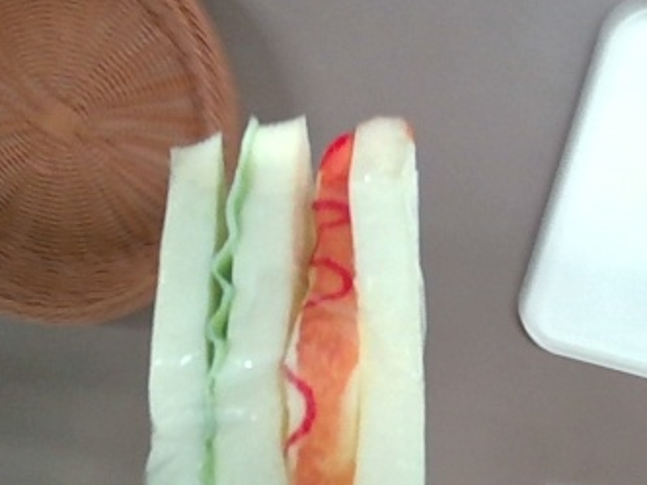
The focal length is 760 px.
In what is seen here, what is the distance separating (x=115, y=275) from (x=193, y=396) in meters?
0.471

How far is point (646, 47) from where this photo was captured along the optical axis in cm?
52.1

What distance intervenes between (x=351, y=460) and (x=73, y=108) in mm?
516

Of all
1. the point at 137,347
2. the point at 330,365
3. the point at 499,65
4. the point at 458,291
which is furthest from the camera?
the point at 137,347

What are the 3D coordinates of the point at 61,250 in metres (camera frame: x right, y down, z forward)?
(-0.204, 0.006, 0.612)

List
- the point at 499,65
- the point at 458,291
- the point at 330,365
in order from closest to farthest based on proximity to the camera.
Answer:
the point at 330,365, the point at 499,65, the point at 458,291

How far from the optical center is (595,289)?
561 millimetres

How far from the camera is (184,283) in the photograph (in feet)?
0.496

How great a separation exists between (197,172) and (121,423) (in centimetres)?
53.5

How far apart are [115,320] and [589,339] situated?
381 mm

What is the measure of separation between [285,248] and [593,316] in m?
0.470

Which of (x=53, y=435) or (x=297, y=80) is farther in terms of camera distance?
(x=53, y=435)

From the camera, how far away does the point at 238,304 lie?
0.144 m

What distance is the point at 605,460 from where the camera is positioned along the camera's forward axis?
1.934ft

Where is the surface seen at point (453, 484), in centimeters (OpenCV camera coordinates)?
(10.7, 20.0, 61.5)

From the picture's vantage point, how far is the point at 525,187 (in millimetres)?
559

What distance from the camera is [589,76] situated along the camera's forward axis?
1.751 ft

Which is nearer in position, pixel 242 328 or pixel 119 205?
pixel 242 328

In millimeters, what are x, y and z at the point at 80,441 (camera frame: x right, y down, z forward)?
(-206, 170, 662)

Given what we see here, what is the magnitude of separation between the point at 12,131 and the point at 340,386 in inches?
21.04

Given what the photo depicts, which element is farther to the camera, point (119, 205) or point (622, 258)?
point (119, 205)

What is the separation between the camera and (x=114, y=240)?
0.604m

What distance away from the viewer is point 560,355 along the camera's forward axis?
57.9 centimetres
